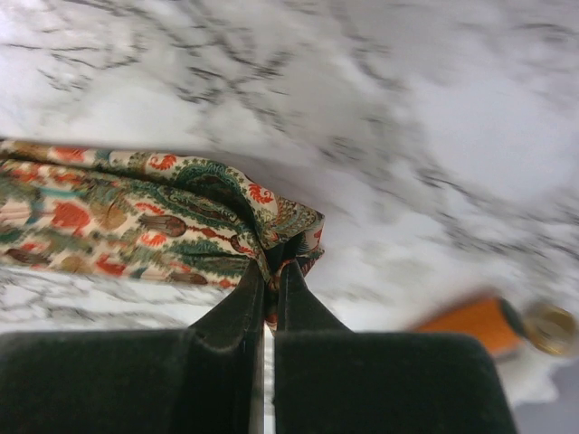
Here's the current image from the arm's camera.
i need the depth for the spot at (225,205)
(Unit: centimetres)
14.3 cm
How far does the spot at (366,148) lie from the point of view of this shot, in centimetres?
13.0 cm
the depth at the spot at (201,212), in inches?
5.6 in
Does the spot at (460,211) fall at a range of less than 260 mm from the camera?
yes
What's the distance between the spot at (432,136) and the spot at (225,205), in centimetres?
8.3 cm
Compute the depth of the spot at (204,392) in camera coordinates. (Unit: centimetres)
4.5 cm
